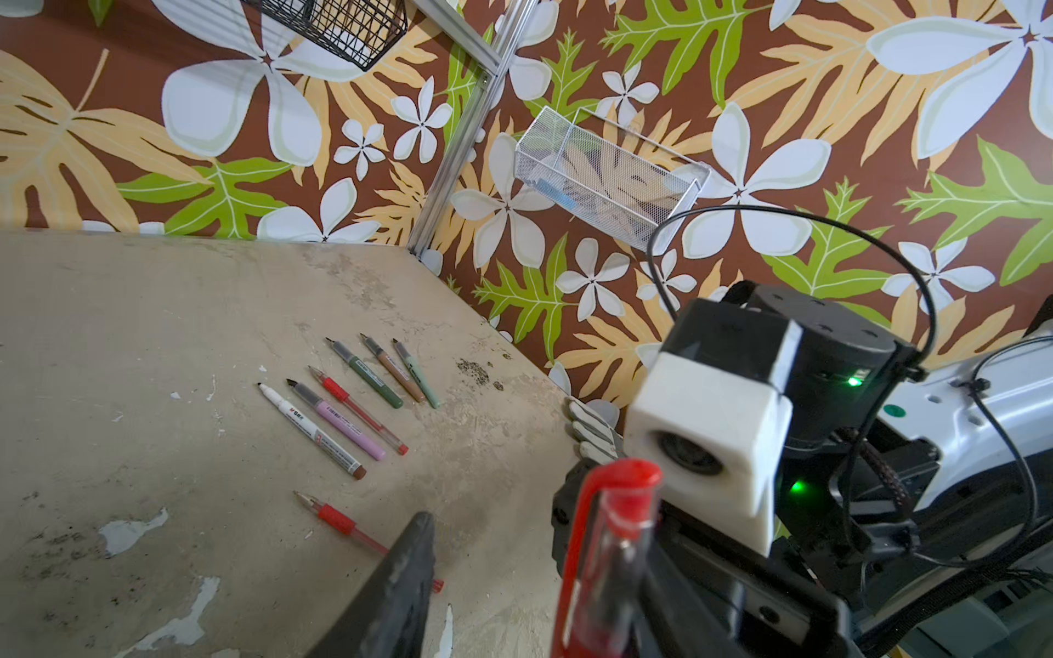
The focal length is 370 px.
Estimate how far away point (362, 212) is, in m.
0.697
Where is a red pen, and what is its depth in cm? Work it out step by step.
Position in the image: (323, 378)
Endpoints: (309, 365), (406, 453)
Span in pixels = sqrt((406 - 309)^2 + (453 - 365)^2) = 131 px
Actual span: about 13.8 cm
Distance from the camera = focal length * actual span / span in pixels = 370 * 13.8 / 131 = 39.0 cm
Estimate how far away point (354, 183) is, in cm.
64.7
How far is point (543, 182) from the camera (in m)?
0.584
